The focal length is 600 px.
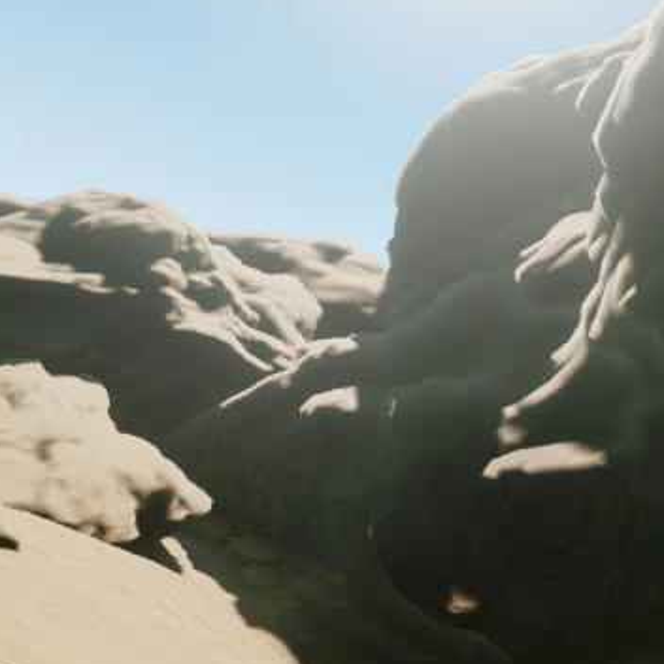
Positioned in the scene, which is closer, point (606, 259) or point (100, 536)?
point (606, 259)

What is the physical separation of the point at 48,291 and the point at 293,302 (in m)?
35.4

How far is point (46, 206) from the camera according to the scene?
50.4 metres

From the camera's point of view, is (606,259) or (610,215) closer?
(606,259)

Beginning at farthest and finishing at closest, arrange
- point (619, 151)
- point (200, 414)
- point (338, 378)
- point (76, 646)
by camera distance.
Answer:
point (200, 414) > point (338, 378) > point (619, 151) > point (76, 646)

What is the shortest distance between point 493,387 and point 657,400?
51.0ft

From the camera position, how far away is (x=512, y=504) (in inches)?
1079

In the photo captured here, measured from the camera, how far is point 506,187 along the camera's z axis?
64841mm

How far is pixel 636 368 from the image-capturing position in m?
23.7

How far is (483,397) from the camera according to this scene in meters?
34.4

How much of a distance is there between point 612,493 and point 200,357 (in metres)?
39.7

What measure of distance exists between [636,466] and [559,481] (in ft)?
13.1

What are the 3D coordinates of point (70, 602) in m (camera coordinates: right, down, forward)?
(-3.48, 3.60, 7.69)

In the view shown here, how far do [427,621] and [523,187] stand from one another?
43038mm

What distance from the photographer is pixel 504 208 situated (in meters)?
63.3

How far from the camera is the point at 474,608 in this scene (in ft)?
79.8

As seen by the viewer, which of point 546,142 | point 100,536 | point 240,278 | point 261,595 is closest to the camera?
point 100,536

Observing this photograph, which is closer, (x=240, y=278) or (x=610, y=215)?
(x=610, y=215)

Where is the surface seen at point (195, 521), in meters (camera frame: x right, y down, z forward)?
(-8.65, 11.91, 37.02)

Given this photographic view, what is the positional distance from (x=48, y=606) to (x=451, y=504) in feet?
87.5

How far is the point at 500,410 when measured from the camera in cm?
3199

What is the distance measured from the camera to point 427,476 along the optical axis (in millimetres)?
33442

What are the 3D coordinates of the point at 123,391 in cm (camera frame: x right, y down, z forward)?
(-2007, 574, 5629)
